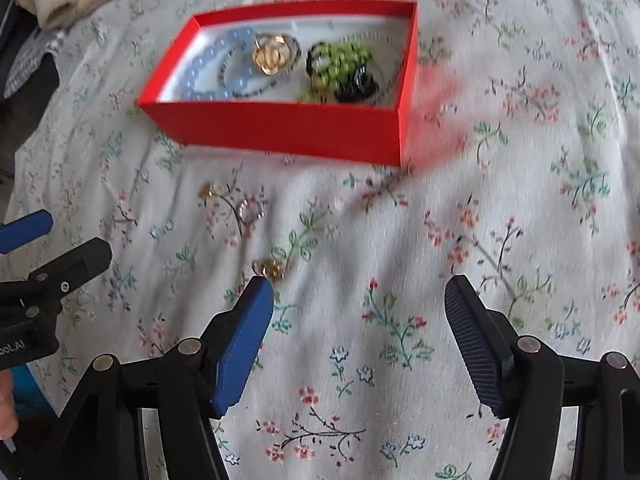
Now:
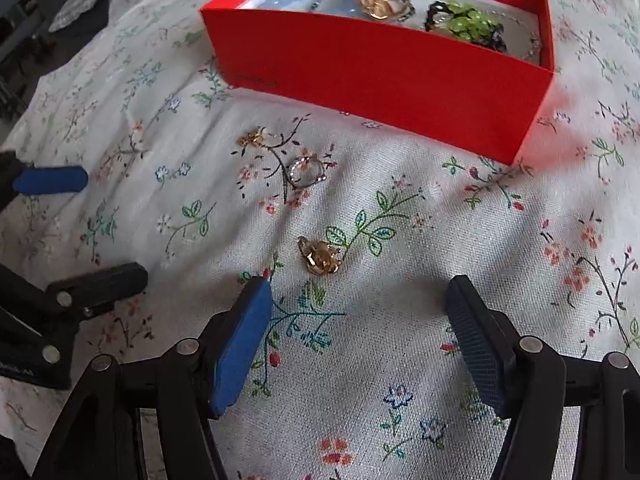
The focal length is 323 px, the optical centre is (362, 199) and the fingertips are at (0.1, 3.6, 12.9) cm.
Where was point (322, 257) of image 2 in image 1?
[272, 270]
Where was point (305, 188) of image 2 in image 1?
[251, 223]
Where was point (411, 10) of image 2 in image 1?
[298, 53]
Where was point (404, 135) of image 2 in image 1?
[313, 164]
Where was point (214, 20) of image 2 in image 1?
[150, 109]
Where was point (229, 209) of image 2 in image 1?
[206, 249]
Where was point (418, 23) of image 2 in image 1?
[304, 67]
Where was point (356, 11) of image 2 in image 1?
[253, 72]
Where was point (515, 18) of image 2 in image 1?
[385, 36]
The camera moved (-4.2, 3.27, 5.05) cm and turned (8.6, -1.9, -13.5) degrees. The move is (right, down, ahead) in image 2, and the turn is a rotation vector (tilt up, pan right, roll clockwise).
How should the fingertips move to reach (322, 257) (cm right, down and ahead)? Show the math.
In image 1: (272, 270)
Lens distortion: too large to triangulate
Estimated depth ≈ 12.3 cm
Right of the camera = (x − centre x) × depth / focal length = (322 − 362) × 12.3 / 323 = -1.5 cm
Down from the camera = (y − centre y) × depth / focal length = (257 − 199) × 12.3 / 323 = 2.2 cm
Offset = (right, down, depth) − fingertips = (-1.5, 2.2, 12.3) − (0.1, 3.6, 12.9) = (-1.6, -1.4, -0.6) cm
Is that point where the fingertips would close? maybe
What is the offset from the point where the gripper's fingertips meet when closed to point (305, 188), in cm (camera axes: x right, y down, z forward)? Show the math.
In image 1: (251, 223)
Lens distortion: small
Without the rotation = (251, 223) rotated by (-8.6, 1.9, 13.5) degrees = (253, 246)
Disparity in y = 246 − 188 = 58 px
Pixels from centre = 246 − 199 = 47 px
Depth = (focal length × move down − pixels from centre × move ahead) / disparity = (323 × 3.27 − 47 × 5.05) / 58 = (1056.21 − 237.35) / 58 = 818.86 / 58 = 14.1 cm
Right of the camera = (x − centre x) × depth / focal length = (305 − 362) × 14.1 / 323 = -2.5 cm
Down from the camera = (y − centre y) × depth / focal length = (188 − 199) × 14.1 / 323 = -0.5 cm
Offset = (right, down, depth) − fingertips = (-2.5, -0.5, 14.1) − (0.1, 3.6, 12.9) = (-2.6, -4.1, 1.2) cm
Is that point where the fingertips would close? no
